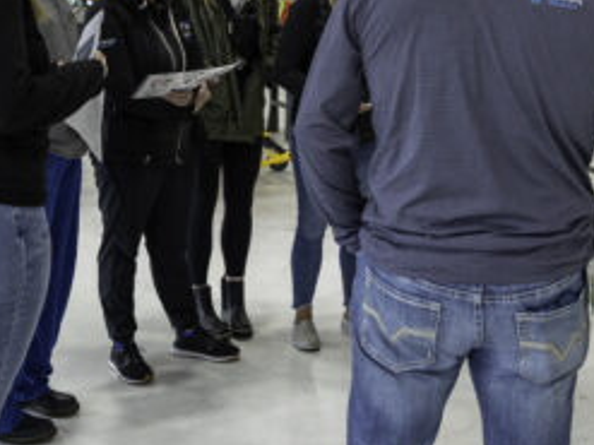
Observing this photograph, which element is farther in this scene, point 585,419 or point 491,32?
point 585,419

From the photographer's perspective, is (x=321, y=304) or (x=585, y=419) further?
(x=321, y=304)

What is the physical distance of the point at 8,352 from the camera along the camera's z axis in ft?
6.98

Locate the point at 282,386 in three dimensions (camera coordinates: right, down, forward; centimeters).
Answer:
(-5, 55, 376)

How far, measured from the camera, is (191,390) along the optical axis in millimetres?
3710

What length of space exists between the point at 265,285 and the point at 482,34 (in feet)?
11.2

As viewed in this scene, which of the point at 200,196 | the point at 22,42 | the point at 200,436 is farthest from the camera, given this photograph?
the point at 200,196

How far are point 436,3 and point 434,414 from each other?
682 millimetres

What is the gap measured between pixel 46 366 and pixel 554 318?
2.04 meters

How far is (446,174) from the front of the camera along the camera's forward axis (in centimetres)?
171

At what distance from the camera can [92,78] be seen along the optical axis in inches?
86.9

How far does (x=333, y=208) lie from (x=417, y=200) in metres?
0.24

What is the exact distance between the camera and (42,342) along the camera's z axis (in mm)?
3358

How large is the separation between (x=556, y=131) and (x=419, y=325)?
38cm

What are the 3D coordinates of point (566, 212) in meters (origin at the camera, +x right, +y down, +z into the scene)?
(0.43, -0.02, 1.77)

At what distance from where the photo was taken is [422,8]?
1.66 metres

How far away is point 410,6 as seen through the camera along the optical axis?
1.67m

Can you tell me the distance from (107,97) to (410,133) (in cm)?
190

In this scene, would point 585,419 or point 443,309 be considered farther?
point 585,419

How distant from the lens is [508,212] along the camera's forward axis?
1721 millimetres

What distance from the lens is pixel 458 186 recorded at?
172cm

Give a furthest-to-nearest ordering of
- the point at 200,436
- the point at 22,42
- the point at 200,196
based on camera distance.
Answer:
the point at 200,196 → the point at 200,436 → the point at 22,42

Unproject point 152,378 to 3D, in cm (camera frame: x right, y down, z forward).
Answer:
(-49, 53, 378)
